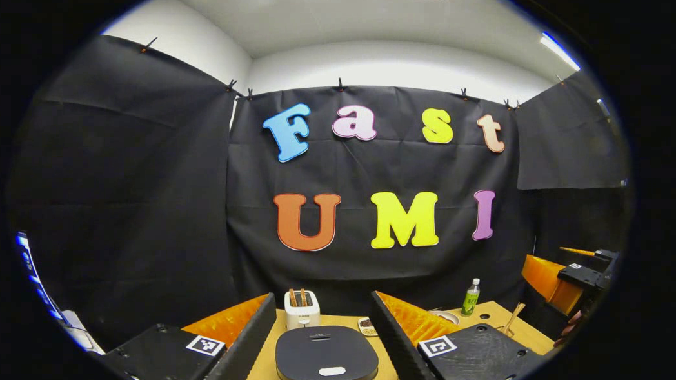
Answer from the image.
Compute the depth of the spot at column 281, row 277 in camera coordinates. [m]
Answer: about 0.855 metres
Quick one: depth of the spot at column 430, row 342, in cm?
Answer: about 5.9 centimetres
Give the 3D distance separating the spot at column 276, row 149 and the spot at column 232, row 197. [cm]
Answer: about 34.6 centimetres
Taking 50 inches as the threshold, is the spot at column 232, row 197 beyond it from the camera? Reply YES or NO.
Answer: NO
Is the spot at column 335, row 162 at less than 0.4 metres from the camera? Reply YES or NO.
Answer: NO
